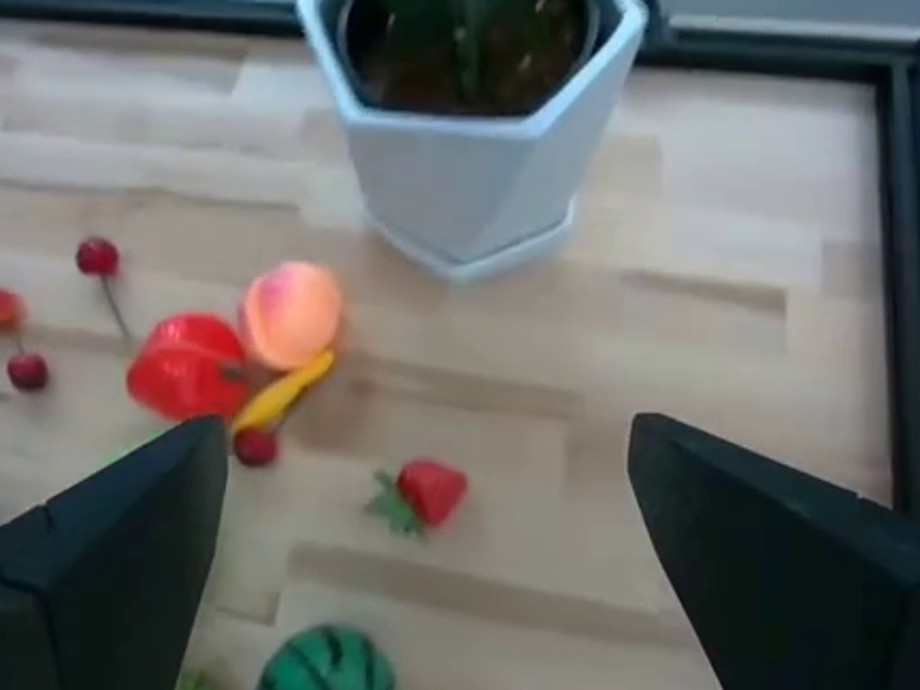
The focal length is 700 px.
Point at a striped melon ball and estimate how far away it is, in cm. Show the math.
Pixel: (326, 671)
Edges: (265, 667), (390, 667)
Size in pixels = 390 − 265 = 125 px
Real size ≈ 5.3 cm
Distance = focal length × real size / size in pixels = 700 × 5.3 / 125 = 29.7 cm
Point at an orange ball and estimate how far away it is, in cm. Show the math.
Pixel: (292, 297)
Edges: (290, 263), (290, 369)
Size in pixels = 369 − 263 = 106 px
Real size ≈ 5.6 cm
Distance = focal length × real size / size in pixels = 700 × 5.6 / 106 = 37.0 cm
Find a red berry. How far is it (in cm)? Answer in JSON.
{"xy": [99, 256], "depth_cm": 41.4}
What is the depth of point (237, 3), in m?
0.483
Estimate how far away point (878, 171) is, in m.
0.390
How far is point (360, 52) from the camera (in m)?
0.303
